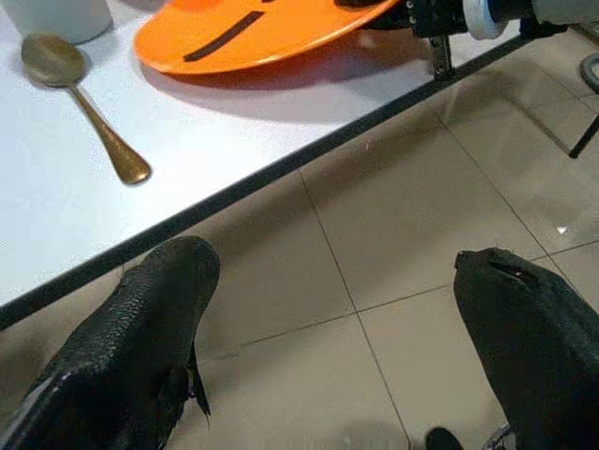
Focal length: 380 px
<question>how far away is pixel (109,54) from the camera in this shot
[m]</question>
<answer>0.32 metres</answer>
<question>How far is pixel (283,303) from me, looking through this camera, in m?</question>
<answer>0.89 metres</answer>
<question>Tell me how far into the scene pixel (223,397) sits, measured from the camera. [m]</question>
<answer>0.80 metres</answer>
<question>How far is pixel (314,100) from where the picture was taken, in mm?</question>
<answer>274 millimetres</answer>
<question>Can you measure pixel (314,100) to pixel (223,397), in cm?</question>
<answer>72 centimetres</answer>
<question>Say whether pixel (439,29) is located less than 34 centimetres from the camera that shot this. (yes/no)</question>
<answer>yes</answer>
